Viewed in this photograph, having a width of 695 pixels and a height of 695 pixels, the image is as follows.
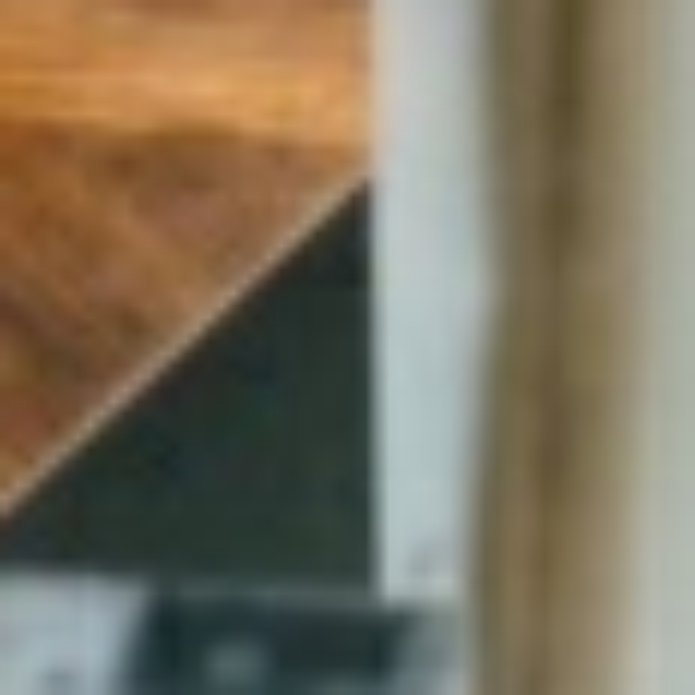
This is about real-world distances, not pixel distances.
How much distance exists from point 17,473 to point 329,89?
0.345 feet

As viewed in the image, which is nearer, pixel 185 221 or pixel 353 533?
pixel 185 221

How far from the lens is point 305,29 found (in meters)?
0.291

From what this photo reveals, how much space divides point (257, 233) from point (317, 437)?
0.246 m

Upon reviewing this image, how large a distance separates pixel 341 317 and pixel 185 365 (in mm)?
56

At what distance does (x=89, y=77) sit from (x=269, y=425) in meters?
0.299

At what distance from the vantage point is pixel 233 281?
15.10 inches

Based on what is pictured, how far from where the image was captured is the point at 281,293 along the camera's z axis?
2.036 ft

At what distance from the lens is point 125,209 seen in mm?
381

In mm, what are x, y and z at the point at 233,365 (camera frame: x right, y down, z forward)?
(-39, 6, 625)

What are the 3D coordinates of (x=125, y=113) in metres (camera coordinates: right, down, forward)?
(-0.044, -0.046, 0.371)

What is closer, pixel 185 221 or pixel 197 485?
pixel 185 221

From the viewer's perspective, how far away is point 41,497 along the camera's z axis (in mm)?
638

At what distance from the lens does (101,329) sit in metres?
0.379

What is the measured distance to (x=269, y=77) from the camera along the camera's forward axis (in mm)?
329

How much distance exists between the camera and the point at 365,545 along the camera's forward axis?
62.7 cm

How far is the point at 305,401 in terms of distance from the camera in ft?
2.046

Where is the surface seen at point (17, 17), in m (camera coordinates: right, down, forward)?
(-0.051, -0.051, 0.293)

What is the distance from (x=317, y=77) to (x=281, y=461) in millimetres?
313

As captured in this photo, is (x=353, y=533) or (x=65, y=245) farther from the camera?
(x=353, y=533)

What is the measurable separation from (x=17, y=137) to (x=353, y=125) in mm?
69
